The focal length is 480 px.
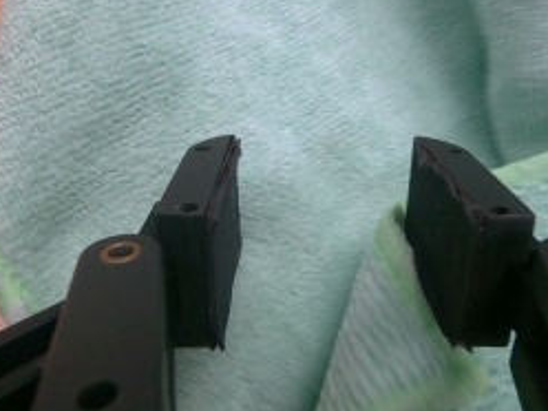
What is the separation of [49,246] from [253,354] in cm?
4.5

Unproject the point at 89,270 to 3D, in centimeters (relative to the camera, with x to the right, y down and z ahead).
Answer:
(-2.6, 0.9, 7.0)

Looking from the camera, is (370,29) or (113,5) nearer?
(113,5)

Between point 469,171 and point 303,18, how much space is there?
0.247ft

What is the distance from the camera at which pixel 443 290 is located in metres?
0.081

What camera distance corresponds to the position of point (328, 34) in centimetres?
13.6

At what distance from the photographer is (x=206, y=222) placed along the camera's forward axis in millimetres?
74

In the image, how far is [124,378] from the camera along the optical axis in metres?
0.052

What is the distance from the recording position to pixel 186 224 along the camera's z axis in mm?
74

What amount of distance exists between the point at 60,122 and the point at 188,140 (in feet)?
0.087

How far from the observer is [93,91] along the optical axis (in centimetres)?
10.4

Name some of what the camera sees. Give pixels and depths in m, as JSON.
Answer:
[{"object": "cloth", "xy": [323, 62], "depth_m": 0.131}]

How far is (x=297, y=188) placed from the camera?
0.109 m

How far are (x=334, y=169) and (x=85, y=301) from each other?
0.068m

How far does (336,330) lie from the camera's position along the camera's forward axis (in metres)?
0.099

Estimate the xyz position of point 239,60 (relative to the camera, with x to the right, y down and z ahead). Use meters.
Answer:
(-0.009, -0.037, 0.122)

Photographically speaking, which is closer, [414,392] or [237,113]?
[414,392]

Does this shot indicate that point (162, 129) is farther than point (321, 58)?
No
